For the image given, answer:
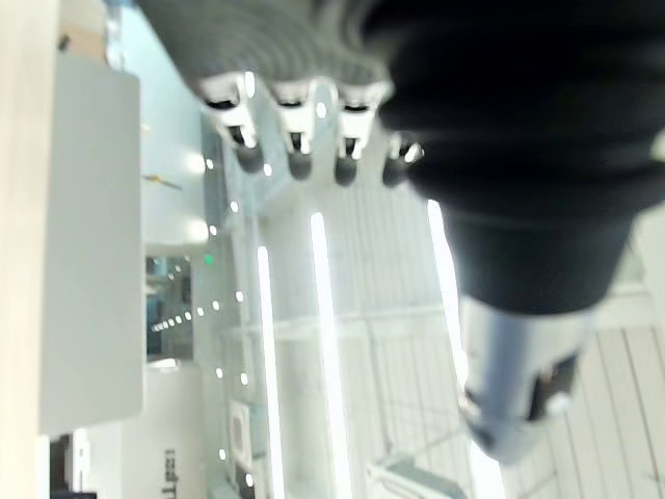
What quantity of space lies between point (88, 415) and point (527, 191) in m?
1.13

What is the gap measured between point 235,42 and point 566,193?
0.421 feet

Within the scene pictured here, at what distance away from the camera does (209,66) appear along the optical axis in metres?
0.13

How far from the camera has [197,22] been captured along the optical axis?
11.3 centimetres

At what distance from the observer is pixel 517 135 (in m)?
0.10

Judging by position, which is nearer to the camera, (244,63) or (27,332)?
(244,63)

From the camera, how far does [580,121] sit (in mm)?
91

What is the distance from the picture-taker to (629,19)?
0.08 m

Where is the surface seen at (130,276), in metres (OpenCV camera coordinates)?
(-0.623, 0.052, 0.932)

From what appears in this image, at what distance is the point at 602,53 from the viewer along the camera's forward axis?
8.3 centimetres

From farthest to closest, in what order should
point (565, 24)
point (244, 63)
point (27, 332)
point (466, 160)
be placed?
point (27, 332) → point (244, 63) → point (466, 160) → point (565, 24)

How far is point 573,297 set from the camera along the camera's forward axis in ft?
0.40

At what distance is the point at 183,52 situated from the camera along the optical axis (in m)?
0.13

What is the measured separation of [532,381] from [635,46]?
0.429 feet

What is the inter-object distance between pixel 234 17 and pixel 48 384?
3.555 ft

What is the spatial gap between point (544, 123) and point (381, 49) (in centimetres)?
5.7

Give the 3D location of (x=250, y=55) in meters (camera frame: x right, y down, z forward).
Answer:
(-0.036, -0.082, 0.127)

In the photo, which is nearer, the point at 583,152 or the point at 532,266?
the point at 583,152

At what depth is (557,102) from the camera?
0.09m

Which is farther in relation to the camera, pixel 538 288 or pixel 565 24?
pixel 538 288

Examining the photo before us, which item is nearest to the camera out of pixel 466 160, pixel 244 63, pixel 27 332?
pixel 466 160

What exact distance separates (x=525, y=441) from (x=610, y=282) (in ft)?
0.35

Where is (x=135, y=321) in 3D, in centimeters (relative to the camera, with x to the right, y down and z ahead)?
(-60.1, 18.5, 92.1)
